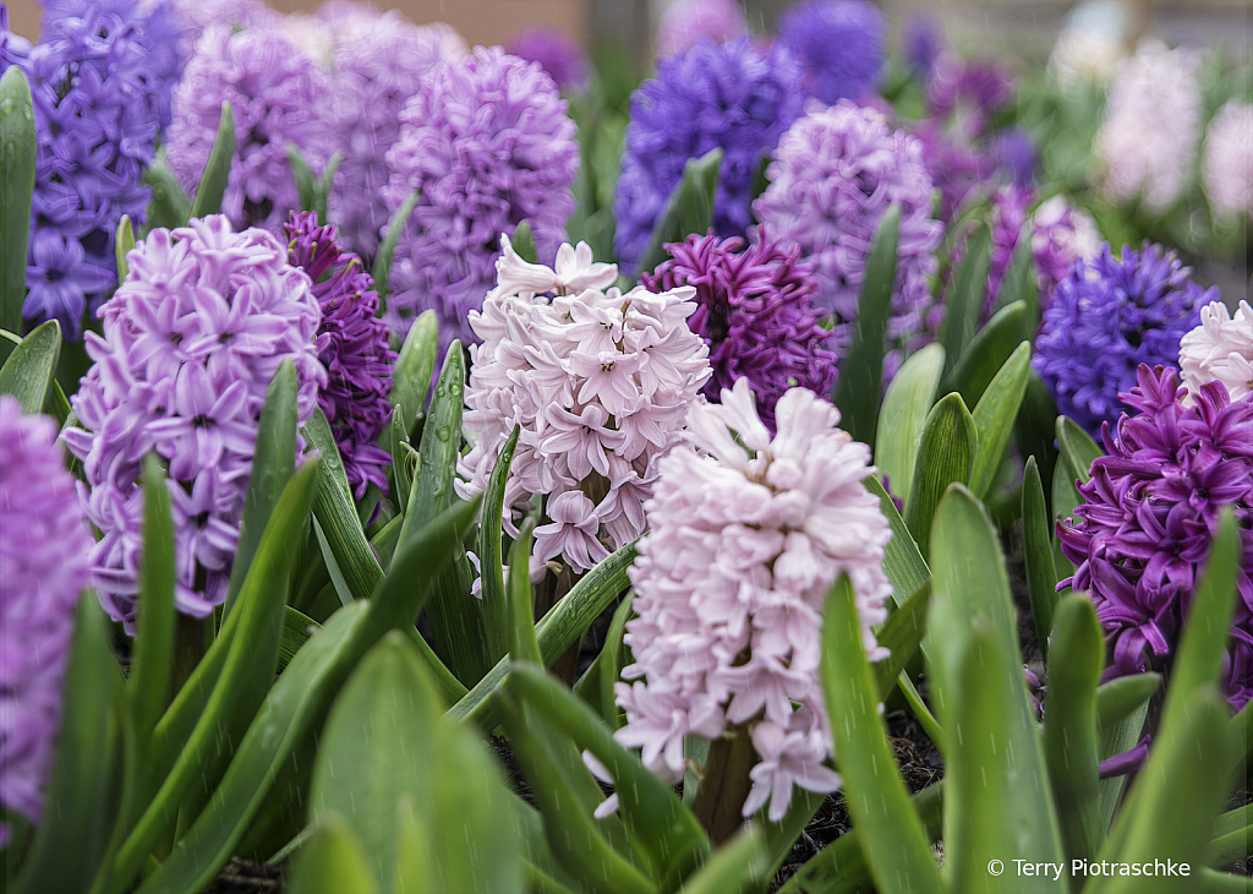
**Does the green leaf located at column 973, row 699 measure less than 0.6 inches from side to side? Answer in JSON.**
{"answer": false}

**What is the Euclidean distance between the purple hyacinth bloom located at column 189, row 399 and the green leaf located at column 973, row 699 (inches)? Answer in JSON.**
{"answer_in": 9.7}

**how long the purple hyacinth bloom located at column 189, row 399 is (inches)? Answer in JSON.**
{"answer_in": 5.1}

